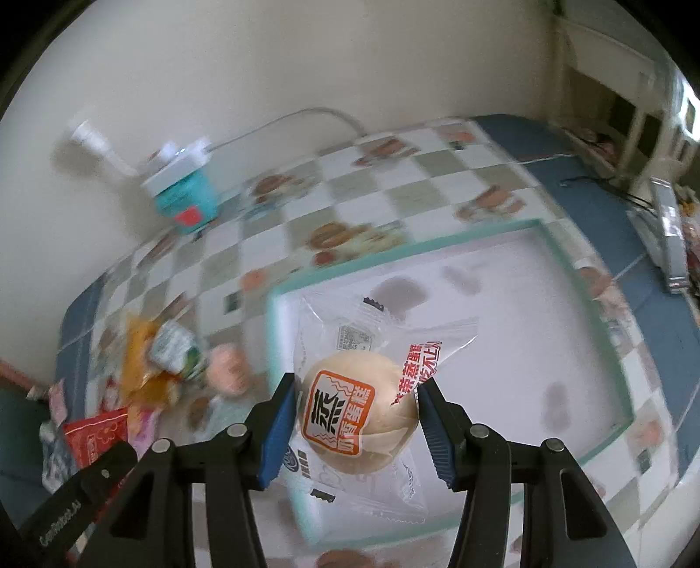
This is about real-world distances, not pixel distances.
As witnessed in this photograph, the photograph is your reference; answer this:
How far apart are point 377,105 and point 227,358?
432 millimetres

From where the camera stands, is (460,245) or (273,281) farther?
(273,281)

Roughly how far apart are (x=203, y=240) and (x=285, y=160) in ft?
0.630

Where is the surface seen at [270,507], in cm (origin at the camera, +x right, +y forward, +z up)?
(-7.4, 18.2, -17.7)

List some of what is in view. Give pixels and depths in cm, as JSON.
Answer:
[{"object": "white tray", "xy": [558, 364], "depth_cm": 18.7}, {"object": "wrapped bun", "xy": [354, 410], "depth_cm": 9.2}]

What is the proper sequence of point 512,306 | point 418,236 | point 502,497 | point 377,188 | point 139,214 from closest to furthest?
1. point 502,497
2. point 512,306
3. point 418,236
4. point 377,188
5. point 139,214

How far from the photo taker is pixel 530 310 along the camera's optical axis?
0.705 ft

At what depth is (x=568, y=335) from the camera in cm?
19.3

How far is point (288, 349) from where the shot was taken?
0.242 m

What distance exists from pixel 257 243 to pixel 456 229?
0.241 meters

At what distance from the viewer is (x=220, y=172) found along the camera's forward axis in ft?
1.230

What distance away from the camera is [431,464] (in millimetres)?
178

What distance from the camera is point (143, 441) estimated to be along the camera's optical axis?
0.202 m

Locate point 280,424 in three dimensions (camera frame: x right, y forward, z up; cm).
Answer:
(-2.5, 8.3, -4.0)

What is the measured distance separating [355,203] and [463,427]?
301mm

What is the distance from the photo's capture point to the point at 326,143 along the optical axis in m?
0.394

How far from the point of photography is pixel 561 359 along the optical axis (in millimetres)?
188

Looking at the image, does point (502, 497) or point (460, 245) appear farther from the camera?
point (460, 245)
